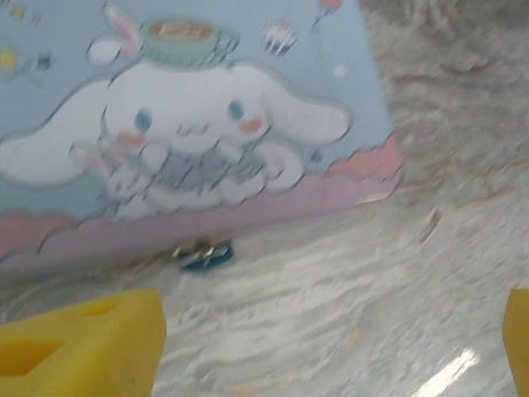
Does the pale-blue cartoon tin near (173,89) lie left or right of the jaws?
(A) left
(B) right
A
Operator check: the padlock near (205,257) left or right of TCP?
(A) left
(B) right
A
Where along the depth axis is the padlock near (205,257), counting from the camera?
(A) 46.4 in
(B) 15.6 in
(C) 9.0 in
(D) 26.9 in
C
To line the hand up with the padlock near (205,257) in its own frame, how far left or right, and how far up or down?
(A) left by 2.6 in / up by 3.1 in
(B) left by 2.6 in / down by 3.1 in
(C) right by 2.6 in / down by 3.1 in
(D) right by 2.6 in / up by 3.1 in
B
